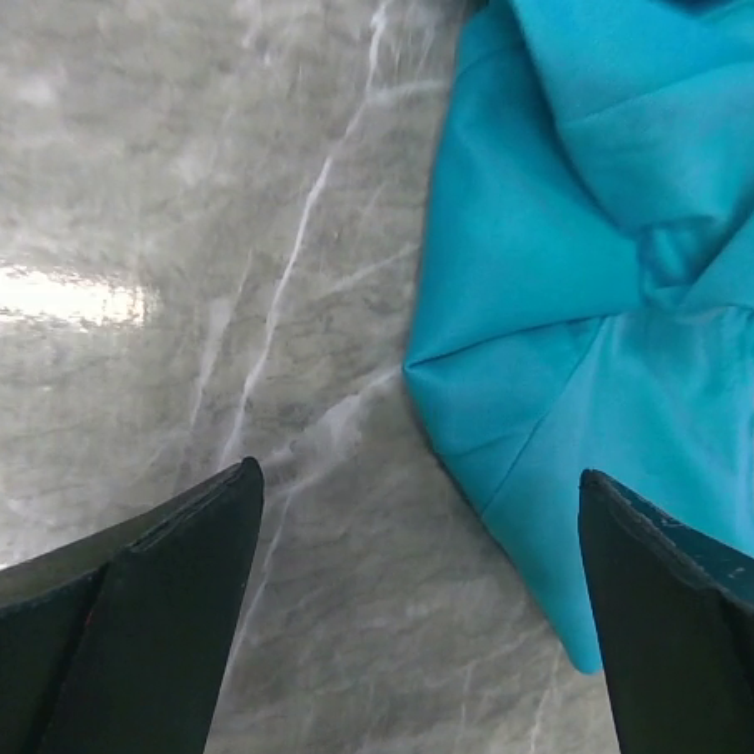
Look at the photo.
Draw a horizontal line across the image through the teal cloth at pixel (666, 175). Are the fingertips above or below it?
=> Below.
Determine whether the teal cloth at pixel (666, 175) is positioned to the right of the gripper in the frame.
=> Yes.
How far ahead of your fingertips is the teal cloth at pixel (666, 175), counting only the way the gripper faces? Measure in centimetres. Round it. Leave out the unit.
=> 8
